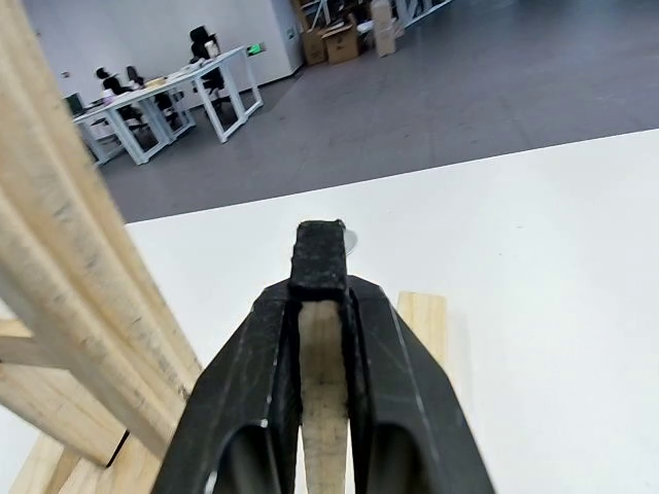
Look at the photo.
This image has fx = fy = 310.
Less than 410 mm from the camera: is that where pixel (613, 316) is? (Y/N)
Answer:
Y
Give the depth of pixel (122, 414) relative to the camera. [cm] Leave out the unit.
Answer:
11.7
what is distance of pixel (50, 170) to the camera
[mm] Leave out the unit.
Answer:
79
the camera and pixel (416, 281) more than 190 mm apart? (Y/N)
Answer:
Y
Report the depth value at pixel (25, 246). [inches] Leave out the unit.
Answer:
3.1
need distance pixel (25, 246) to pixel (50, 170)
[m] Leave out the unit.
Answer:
0.020
